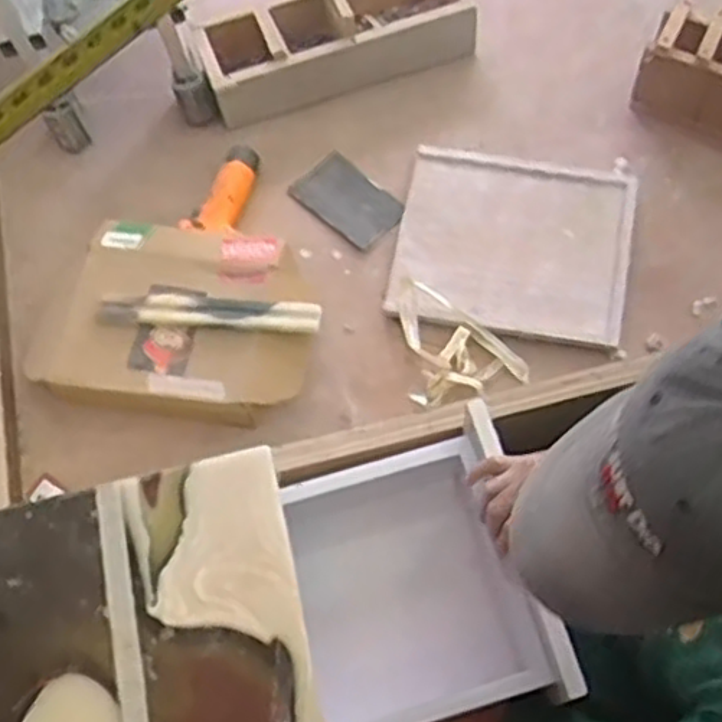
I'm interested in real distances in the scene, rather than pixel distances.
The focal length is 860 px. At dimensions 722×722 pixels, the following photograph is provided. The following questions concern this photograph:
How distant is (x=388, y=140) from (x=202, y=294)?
1.251 feet

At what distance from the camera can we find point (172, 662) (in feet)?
2.864

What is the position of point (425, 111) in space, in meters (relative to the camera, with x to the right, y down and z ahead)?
(0.101, -0.381, 1.328)

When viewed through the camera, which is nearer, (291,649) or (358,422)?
(291,649)

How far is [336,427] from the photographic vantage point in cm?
117.0

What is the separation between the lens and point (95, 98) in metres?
1.346

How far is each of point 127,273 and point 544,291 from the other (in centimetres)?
57.3

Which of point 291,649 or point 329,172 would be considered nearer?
point 291,649

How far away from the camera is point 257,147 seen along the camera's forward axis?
1.315 meters

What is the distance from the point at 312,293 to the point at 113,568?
1.544 feet

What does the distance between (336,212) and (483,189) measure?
221mm

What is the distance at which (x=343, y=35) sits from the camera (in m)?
1.318

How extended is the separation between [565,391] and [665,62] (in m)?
0.506

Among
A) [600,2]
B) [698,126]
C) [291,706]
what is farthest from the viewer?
[600,2]

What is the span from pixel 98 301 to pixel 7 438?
0.708ft

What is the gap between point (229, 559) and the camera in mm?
911

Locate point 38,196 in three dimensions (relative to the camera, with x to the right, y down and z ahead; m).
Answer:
(-0.491, -0.250, 1.366)

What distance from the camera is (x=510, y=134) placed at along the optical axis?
129.4cm

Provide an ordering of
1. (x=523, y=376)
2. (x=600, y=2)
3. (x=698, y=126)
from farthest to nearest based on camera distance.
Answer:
(x=600, y=2) → (x=698, y=126) → (x=523, y=376)

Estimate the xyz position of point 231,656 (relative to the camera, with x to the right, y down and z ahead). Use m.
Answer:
(-0.130, 0.298, 0.868)

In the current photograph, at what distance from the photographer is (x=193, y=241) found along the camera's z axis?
1227mm

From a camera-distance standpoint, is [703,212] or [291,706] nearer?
[291,706]

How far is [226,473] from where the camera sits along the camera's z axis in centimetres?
94.4
